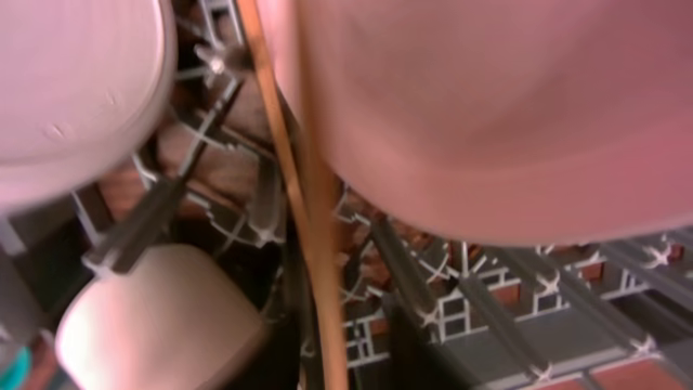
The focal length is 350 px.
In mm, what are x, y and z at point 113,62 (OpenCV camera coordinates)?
(-62, -35, 94)

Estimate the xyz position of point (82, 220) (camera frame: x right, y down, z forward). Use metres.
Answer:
(-0.133, 0.014, 0.178)

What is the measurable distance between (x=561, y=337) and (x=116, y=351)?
26.1 cm

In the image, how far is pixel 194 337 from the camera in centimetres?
13.3

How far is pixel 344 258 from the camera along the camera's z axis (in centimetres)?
21.7

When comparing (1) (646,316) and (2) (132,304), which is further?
(1) (646,316)

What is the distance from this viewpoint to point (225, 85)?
0.177 m

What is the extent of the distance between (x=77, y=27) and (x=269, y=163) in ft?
0.338

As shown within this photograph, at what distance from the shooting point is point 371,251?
0.719ft

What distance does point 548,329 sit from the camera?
244 millimetres

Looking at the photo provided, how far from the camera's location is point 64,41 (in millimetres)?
84

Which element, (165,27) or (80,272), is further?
(80,272)

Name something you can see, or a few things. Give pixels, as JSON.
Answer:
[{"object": "chopsticks", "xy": [295, 184]}, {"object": "plate", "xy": [509, 108]}]

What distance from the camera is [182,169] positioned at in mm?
188

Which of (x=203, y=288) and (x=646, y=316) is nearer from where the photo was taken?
(x=203, y=288)

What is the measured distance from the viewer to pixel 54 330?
0.146 m

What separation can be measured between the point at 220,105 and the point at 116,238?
0.281 feet

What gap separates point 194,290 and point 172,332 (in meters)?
0.019
